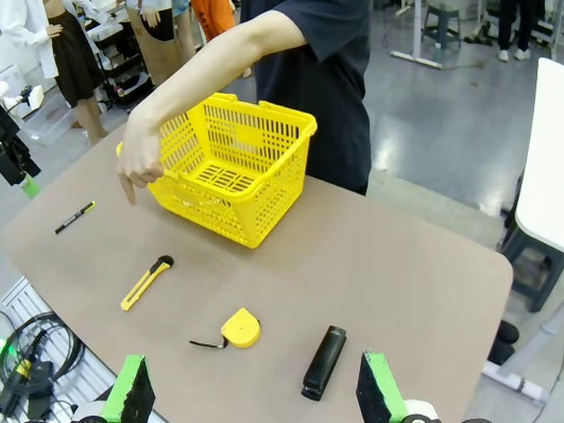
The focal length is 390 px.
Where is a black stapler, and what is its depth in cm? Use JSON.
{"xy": [323, 362], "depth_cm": 55.9}
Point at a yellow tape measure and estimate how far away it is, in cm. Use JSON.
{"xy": [240, 327], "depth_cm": 63.9}
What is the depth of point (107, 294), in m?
0.76
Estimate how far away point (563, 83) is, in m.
1.05
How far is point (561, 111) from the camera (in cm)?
94.7
